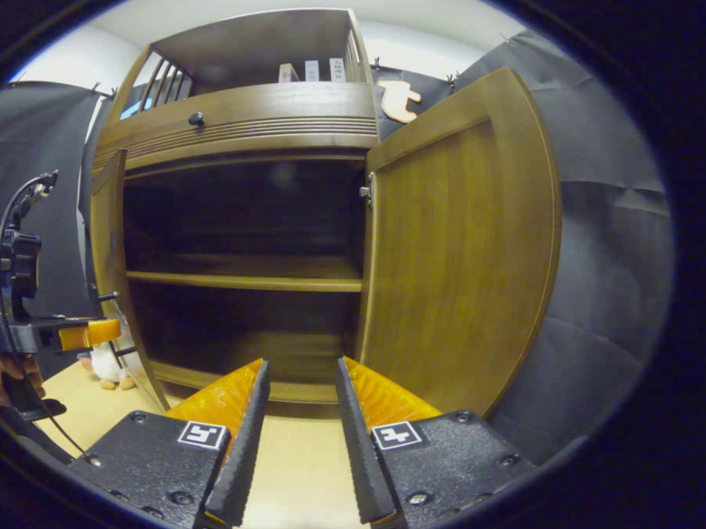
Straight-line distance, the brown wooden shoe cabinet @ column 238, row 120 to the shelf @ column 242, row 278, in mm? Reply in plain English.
It comes to 302 mm.

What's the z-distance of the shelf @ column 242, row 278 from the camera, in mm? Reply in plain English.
Close to 391 mm.

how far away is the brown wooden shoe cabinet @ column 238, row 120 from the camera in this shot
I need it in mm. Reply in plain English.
I'd estimate 301 mm.

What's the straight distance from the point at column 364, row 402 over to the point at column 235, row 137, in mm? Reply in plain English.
About 399 mm, straight-line.

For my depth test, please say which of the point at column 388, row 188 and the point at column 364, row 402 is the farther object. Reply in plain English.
I'd go with the point at column 388, row 188.

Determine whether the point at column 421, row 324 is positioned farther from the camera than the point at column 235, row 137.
No

